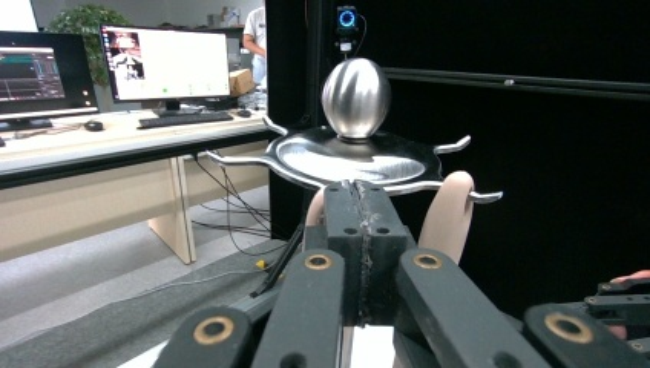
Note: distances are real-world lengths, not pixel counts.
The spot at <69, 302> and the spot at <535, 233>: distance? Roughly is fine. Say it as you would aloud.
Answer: One hundred eighty-five centimetres.
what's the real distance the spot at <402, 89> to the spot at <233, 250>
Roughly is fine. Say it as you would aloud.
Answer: One hundred twenty-five centimetres.
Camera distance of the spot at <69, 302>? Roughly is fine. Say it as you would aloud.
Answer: One hundred forty-four centimetres.
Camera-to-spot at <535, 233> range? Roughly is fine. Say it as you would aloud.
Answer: One hundred one centimetres.
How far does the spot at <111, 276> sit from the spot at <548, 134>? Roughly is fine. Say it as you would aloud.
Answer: One hundred ninety-one centimetres.
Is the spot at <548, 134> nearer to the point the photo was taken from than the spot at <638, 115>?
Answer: No.
